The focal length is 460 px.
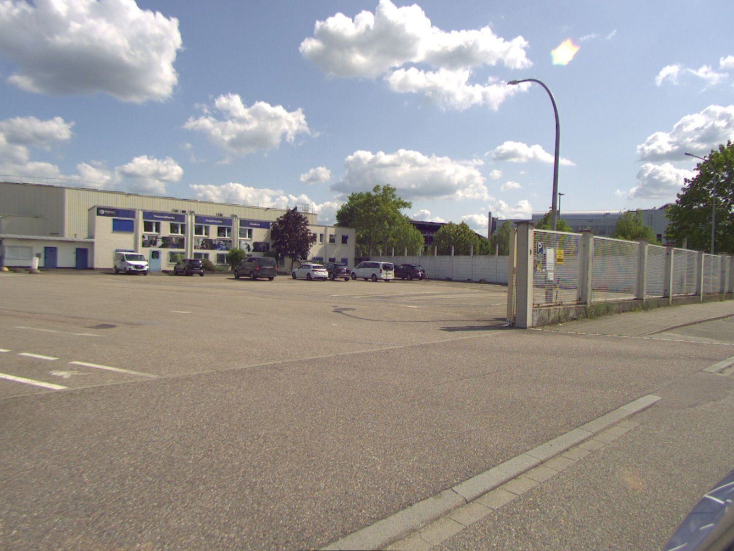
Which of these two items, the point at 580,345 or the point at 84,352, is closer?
the point at 84,352

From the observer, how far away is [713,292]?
894 inches

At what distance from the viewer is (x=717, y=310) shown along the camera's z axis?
17.0 metres

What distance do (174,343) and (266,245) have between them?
48465mm

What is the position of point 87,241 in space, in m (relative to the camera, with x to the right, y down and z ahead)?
(-27.72, -3.26, 44.28)

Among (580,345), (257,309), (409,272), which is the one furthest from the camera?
(409,272)

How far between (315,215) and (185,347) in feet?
223

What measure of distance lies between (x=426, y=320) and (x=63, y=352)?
8.29 m

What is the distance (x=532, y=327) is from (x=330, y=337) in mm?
5155

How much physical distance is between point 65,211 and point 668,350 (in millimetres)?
61378

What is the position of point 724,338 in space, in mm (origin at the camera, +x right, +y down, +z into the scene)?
(8295, 1398, 10861)

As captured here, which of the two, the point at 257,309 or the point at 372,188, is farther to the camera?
the point at 372,188

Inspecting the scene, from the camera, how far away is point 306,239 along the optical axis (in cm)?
5383

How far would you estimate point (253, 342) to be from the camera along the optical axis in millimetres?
8211

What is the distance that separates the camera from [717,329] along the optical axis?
12301 millimetres

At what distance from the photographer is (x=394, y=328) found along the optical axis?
10588 mm

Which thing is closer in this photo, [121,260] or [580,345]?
[580,345]

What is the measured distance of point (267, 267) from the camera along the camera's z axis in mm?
36505

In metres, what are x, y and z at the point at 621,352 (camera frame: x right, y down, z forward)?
(4.58, 1.33, 8.35)

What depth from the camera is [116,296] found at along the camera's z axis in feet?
55.7

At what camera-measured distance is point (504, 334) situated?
32.3ft

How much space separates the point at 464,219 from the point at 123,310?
196 ft

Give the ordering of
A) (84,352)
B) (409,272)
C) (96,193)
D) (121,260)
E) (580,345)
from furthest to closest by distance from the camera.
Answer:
(96,193) > (409,272) > (121,260) > (580,345) > (84,352)
